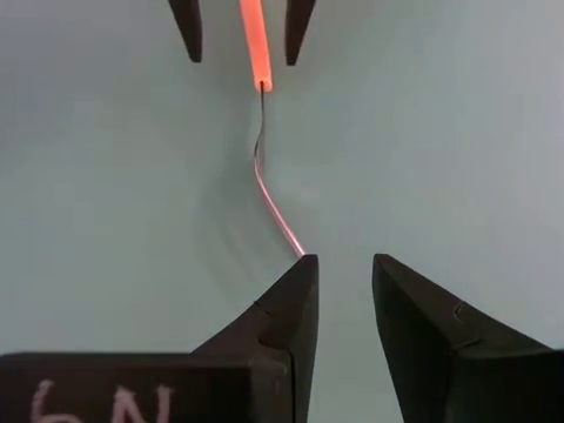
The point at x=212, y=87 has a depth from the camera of 203mm.
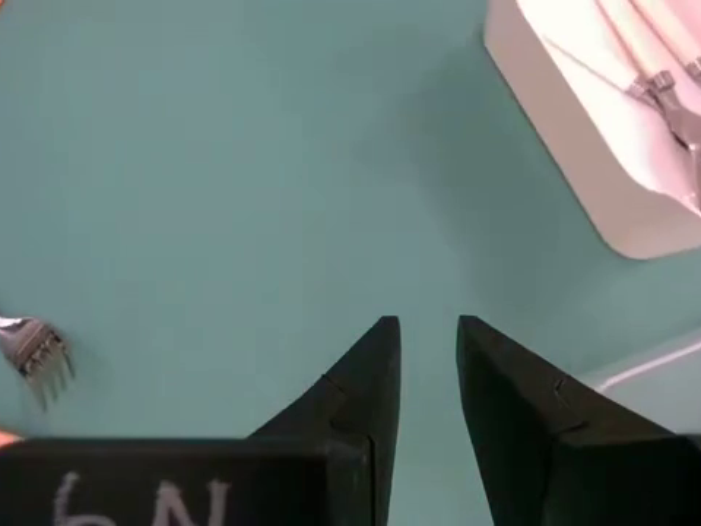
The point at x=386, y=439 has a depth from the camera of 69mm.
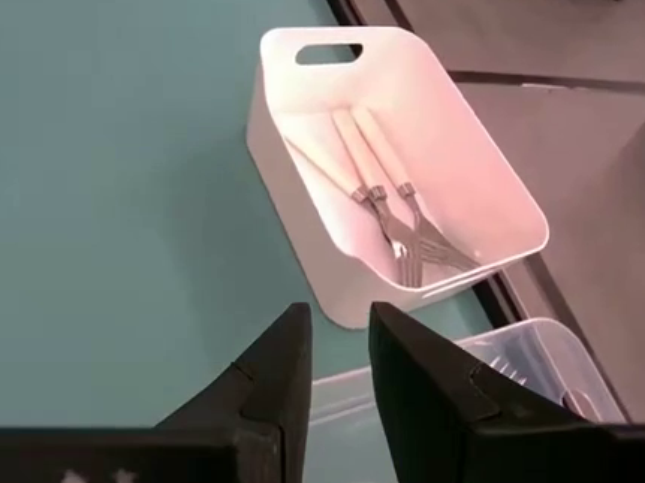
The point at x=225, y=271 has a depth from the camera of 306mm.
